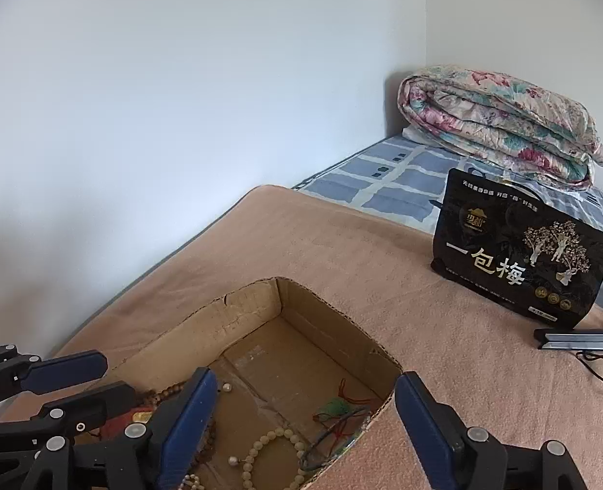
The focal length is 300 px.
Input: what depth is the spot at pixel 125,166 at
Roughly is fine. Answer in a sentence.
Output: From where the picture was taken, the spot at pixel 125,166 is about 355 mm away.
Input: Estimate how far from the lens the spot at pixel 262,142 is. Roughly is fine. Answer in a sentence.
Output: The camera is separated from the spot at pixel 262,142 by 559 mm.
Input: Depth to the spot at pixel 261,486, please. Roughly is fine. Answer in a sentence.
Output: The distance between the lens and the spot at pixel 261,486 is 179 mm.
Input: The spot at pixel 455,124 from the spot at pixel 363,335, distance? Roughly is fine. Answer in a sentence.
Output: The distance separating the spot at pixel 455,124 and the spot at pixel 363,335 is roughly 886 mm.
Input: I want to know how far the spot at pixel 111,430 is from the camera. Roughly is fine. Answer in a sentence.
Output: Relative to the camera, the spot at pixel 111,430 sits at a depth of 200 mm.
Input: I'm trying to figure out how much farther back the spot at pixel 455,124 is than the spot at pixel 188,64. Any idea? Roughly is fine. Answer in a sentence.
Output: Depth-wise, the spot at pixel 455,124 exceeds the spot at pixel 188,64 by 457 mm.
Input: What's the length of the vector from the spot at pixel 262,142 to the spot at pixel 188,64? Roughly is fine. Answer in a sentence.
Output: The distance separating the spot at pixel 262,142 and the spot at pixel 188,64 is roughly 222 mm.
